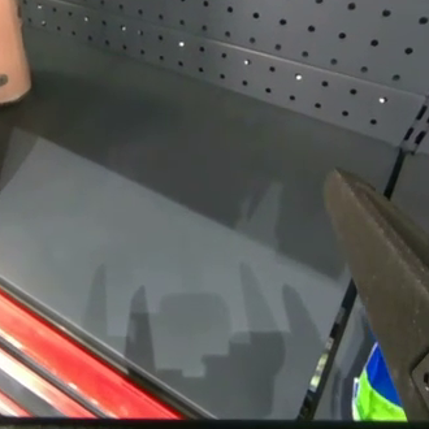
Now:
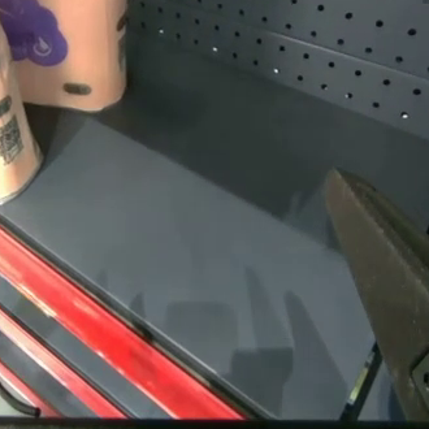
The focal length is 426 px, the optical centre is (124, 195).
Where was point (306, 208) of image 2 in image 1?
[256, 215]
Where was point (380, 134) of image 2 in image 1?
[324, 134]
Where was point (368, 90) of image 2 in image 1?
[309, 92]
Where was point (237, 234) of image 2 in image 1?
[190, 247]
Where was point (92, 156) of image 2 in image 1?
[45, 178]
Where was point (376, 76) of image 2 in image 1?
[314, 78]
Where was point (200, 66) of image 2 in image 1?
[148, 77]
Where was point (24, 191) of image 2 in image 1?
out of view
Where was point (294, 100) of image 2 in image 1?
[241, 105]
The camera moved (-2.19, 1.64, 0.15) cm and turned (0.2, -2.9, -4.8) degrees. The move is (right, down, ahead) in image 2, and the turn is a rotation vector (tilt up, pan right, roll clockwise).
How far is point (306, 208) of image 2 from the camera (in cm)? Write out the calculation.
In image 1: (256, 215)
Lens distortion: small
Corrected for the turn = (256, 215) rotated by (-0.2, 2.9, 4.8) degrees = (278, 229)
Disparity in x = 278 − 306 = -28 px
Pixels from centre = 278 − 124 = 154 px
Depth = (focal length × move right − pixels from centre × move ahead) ÷ disparity = (426 × (-2.19) − 154 × 0.15) ÷ (-28) = (-932.94 − 23.1) ÷ (-28) = -956.04 ÷ (-28) = 34.1 cm
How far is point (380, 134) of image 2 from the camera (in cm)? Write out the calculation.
In image 1: (324, 134)
Lens distortion: small
Corrected for the turn = (324, 134) rotated by (-0.2, 2.9, 4.8) degrees = (355, 152)
Disparity in x = 355 − 380 = -25 px
Pixels from centre = 355 − 124 = 231 px
Depth = (focal length × move right − pixels from centre × move ahead) ÷ disparity = (426 × (-2.19) − 231 × 0.15) ÷ (-25) = (-932.94 − 34.65) ÷ (-25) = -967.59 ÷ (-25) = 38.7 cm
